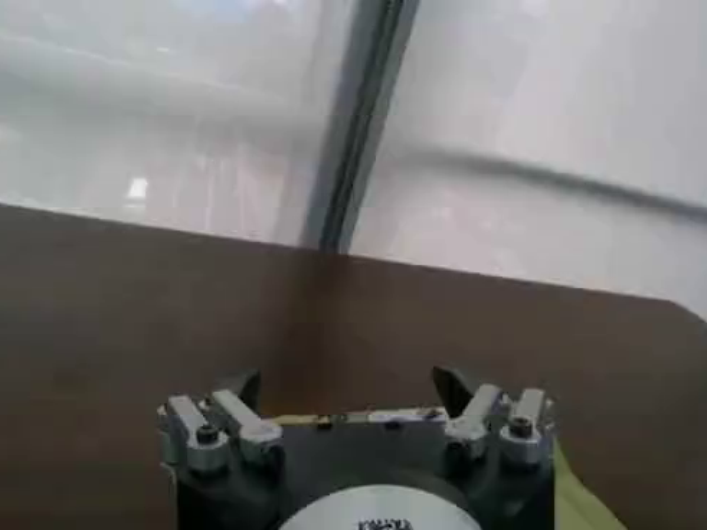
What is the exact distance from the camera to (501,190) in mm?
925

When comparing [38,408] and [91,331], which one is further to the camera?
[91,331]

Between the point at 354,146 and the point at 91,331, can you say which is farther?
the point at 354,146

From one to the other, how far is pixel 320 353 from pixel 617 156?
2.524 ft

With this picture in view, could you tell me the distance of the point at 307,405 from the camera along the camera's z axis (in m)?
0.41

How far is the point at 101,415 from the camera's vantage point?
0.34 meters

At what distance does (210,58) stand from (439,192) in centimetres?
46.1

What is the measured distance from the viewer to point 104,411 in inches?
13.62

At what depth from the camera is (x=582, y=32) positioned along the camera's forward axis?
0.81 m

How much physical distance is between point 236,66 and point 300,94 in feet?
0.35

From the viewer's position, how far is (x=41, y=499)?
0.911 ft

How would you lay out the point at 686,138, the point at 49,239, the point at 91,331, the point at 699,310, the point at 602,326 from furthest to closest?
the point at 699,310
the point at 686,138
the point at 602,326
the point at 49,239
the point at 91,331

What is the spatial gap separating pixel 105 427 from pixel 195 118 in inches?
21.01

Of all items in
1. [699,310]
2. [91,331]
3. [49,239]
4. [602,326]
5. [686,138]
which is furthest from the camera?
[699,310]

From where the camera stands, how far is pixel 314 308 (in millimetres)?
548

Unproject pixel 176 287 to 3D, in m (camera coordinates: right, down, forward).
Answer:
(-0.196, 0.025, 0.514)

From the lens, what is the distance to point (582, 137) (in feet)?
2.97

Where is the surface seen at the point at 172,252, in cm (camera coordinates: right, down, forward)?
(-22.6, -1.5, 57.8)

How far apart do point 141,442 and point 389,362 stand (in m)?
0.25

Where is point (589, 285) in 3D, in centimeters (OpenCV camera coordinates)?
(52.0, 4.6, 107.6)

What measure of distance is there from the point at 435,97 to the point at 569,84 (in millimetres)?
242

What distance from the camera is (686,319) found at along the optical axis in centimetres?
81.5

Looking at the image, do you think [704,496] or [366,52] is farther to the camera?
[366,52]
